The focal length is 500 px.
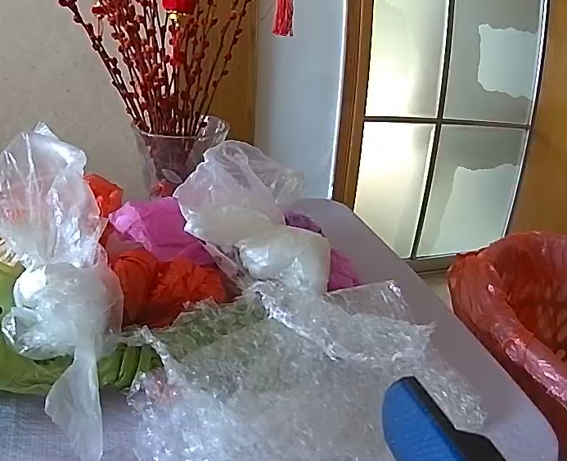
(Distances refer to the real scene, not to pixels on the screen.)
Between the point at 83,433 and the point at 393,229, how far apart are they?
156.9 cm

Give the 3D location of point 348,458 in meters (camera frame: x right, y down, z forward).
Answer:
(0.039, 0.119, 0.246)

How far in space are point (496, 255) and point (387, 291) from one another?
0.18 metres

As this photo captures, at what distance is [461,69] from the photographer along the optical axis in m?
1.51

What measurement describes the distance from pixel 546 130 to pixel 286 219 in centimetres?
161.6

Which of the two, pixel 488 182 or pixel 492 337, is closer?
pixel 492 337

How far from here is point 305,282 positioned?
32.4 cm

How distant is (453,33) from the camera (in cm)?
144.8

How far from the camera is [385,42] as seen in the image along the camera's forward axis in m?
1.39

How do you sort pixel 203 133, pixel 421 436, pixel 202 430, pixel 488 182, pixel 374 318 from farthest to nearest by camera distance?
1. pixel 488 182
2. pixel 203 133
3. pixel 374 318
4. pixel 202 430
5. pixel 421 436

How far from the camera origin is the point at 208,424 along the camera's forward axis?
0.26 metres

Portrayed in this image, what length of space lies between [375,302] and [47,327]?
20.4 centimetres

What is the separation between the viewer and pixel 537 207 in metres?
1.72

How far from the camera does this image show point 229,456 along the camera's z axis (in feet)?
0.79

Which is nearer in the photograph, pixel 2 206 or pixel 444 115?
pixel 2 206

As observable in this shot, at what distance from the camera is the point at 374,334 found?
273 millimetres

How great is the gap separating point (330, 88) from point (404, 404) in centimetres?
103.3

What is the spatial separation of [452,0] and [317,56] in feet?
2.22

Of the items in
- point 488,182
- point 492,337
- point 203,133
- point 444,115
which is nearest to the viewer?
point 492,337

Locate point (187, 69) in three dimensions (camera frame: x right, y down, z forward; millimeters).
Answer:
(-118, -210, 622)

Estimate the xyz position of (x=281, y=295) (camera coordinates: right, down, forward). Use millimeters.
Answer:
(-1, 36, 281)

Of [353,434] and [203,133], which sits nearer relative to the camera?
[353,434]

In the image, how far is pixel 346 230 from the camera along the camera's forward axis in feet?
1.65
